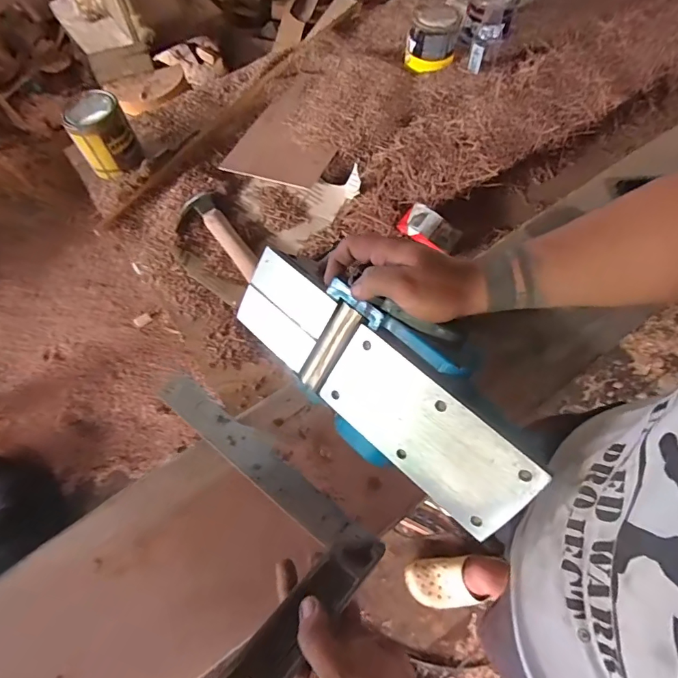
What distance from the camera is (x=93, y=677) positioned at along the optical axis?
436mm

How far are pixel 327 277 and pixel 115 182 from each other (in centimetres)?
61.8

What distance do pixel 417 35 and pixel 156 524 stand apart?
1.001 m

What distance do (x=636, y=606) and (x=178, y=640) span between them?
430 mm

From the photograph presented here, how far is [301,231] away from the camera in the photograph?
0.762 meters

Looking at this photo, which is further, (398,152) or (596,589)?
(398,152)

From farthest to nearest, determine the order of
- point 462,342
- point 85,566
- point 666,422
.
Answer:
point 85,566, point 462,342, point 666,422

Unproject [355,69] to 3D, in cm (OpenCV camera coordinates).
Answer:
(3.6, -58.1, 92.3)

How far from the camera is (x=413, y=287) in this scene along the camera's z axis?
1.214ft

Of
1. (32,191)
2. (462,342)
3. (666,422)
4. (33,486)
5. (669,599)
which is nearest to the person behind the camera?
(669,599)

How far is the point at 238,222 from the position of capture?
0.779 m

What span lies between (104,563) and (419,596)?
0.936m

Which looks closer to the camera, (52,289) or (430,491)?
(430,491)

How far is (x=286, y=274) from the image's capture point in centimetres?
45.5

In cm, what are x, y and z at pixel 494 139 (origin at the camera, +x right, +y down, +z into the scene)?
(29.5, -37.8, 81.4)

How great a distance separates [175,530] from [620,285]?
52.1cm

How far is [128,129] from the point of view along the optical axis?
816mm

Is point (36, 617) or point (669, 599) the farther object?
point (36, 617)

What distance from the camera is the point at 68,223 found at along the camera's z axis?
71.69 inches

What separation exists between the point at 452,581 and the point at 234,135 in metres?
1.237

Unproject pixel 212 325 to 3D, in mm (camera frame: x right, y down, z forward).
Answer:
(-208, -22, 705)

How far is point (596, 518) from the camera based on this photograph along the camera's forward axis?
0.315 metres

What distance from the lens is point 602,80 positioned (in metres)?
0.906
